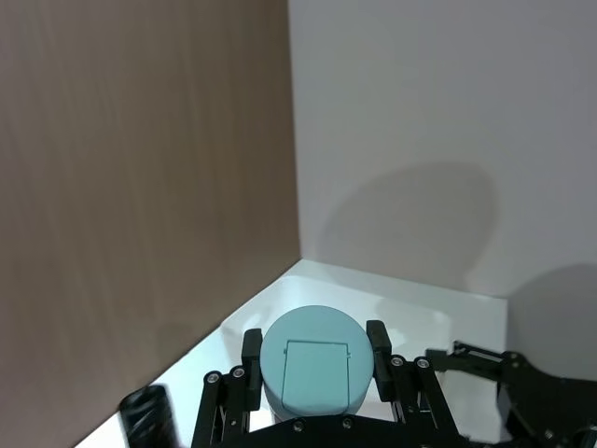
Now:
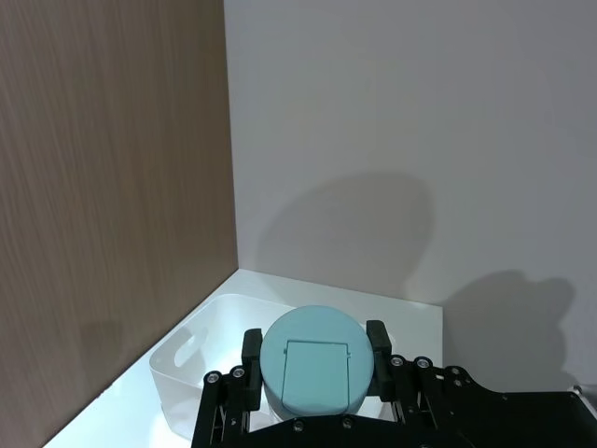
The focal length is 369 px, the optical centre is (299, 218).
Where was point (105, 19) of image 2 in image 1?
[188, 31]
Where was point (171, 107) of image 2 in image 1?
[241, 106]
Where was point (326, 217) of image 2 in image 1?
[385, 209]
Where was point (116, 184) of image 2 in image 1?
[194, 174]
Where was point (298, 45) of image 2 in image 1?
[358, 43]
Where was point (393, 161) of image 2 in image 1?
[453, 151]
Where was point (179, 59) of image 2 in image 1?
[248, 62]
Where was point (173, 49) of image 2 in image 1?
[244, 54]
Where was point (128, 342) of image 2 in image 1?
[202, 316]
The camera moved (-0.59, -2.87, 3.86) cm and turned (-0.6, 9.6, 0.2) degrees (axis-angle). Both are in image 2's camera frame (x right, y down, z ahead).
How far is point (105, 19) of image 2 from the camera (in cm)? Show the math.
In image 1: (188, 31)
Lens distortion: small
With the camera's turn undone = (188, 31) rotated by (0.6, -9.6, -0.2) degrees = (115, 14)
Parallax in x = 115 - 105 = 10 px
Pixels from centre = 115 - 299 = -184 px
Depth = (focal length * move right - pixels from centre * move ahead) / parallax = (369 * (-0.59) - (-184) * 3.86) / 10 = (-217.71 - (-710.24)) / 10 = 492.53 / 10 = 49.3 cm
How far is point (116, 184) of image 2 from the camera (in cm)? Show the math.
In image 1: (194, 174)
Lens distortion: small
With the camera's turn undone = (194, 174) rotated by (0.6, -9.6, -0.2) degrees = (123, 168)
Parallax in y = 168 - 184 = -16 px
Pixels from centre = 168 - 218 = -50 px
Depth = (focal length * move down - pixels from centre * move ahead) / parallax = (369 * (-2.87) - (-50) * 3.86) / (-16) = (-1059.03 - (-193)) / (-16) = -866.03 / (-16) = 54.1 cm
